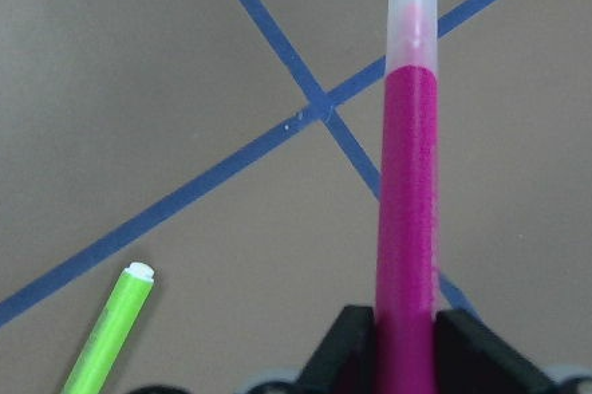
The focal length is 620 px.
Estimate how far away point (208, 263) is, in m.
0.320
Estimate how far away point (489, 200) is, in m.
0.358
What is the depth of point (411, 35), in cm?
19.7
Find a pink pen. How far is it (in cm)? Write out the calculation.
Position in the image: (406, 271)
Edge pixels: (381, 203), (437, 203)
Apparent size = 437 - 381 = 56 px
Real size ≈ 1.5 cm
Distance = focal length * real size / apparent size = 620 * 1.5 / 56 = 16.6 cm
